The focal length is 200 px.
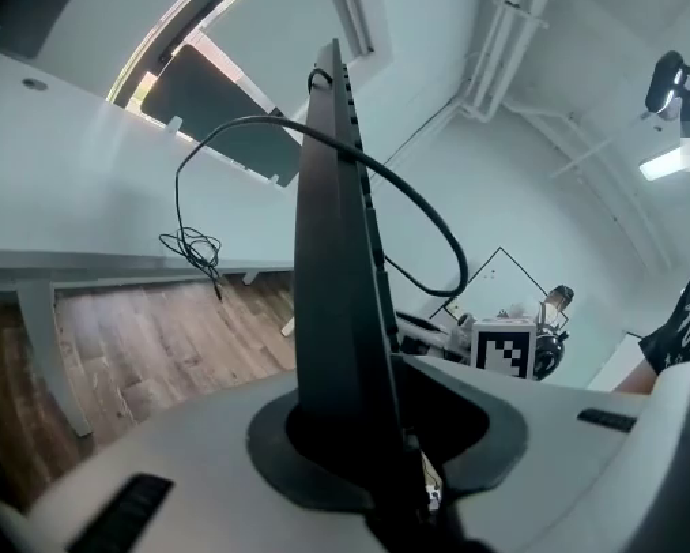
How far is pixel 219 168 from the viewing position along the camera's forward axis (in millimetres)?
475

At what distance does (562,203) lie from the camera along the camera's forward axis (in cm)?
138.4

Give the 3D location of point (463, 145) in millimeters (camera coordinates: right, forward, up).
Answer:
(1121, 1547, 1289)

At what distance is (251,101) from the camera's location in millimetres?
389

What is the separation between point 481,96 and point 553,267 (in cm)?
204.7

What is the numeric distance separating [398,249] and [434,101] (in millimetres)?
1424

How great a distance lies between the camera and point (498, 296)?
5.501 ft

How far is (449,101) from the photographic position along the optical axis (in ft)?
4.09

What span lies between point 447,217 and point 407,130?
0.94m

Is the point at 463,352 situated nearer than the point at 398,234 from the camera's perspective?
Yes

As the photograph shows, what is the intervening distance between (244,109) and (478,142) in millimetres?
2100

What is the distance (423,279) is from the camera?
6.985 feet

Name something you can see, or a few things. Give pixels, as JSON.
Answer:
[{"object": "keyboard", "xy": [339, 293]}]

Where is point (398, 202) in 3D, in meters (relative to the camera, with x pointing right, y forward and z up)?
(0.521, 1.923, 0.748)

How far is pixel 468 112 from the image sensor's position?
1397 mm

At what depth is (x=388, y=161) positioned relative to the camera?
5.232 ft

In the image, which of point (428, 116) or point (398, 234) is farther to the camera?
point (398, 234)

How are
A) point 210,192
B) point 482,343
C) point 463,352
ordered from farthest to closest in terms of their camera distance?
point 210,192, point 463,352, point 482,343
